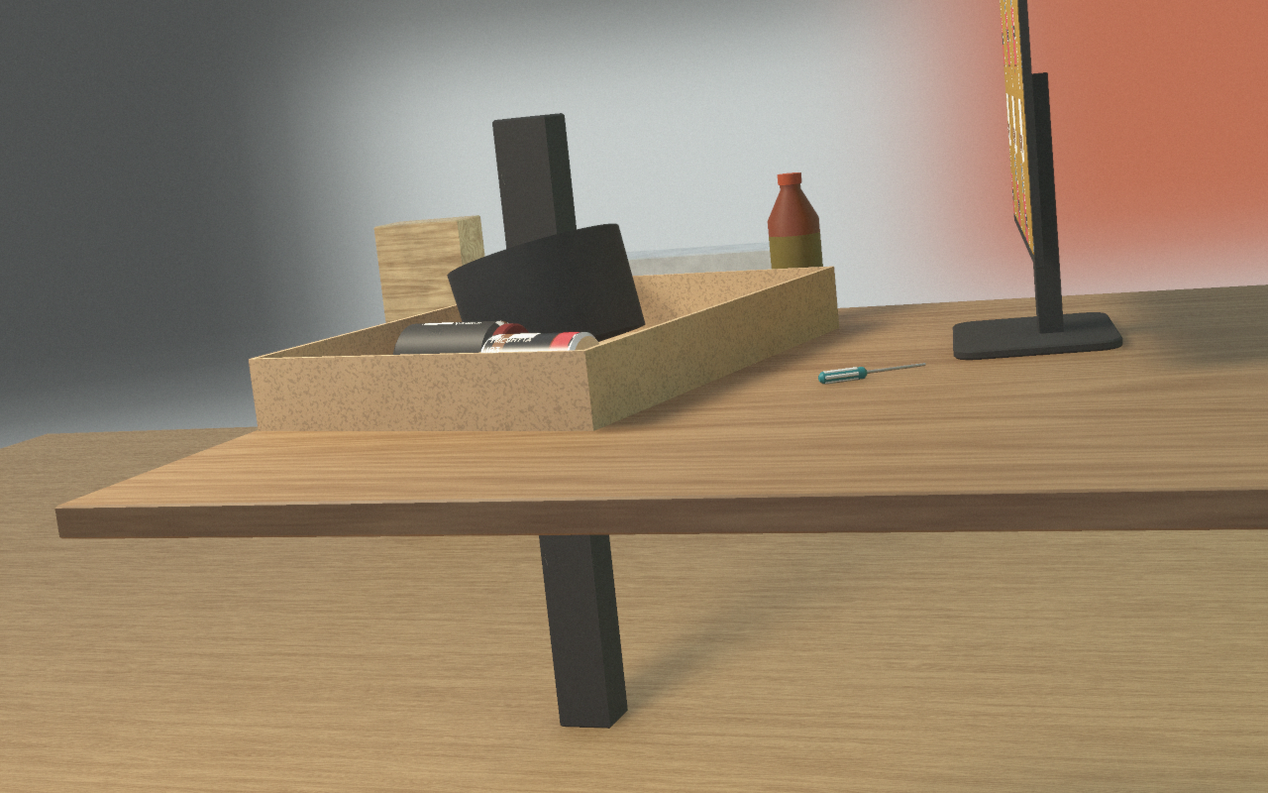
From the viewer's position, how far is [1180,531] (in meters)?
4.500

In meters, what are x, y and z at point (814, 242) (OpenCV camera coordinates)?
(0.223, -0.190, 2.212)

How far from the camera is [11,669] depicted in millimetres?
4344

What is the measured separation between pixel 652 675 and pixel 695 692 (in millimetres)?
162

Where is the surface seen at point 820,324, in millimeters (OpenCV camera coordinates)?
(220, -85, 2114)

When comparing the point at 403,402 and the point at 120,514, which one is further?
the point at 403,402

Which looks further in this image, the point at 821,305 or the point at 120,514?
the point at 821,305

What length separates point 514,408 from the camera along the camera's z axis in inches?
66.35

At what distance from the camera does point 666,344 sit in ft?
5.821

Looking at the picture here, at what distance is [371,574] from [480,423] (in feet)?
10.769

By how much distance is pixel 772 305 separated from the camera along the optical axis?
6.543 ft

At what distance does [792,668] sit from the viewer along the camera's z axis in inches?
147.82

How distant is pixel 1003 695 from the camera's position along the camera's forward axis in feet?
11.377

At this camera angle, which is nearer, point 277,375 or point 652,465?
point 652,465

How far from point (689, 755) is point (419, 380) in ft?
5.762

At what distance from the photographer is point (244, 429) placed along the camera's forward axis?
298.19 inches

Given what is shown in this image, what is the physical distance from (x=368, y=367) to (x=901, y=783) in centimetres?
166.7
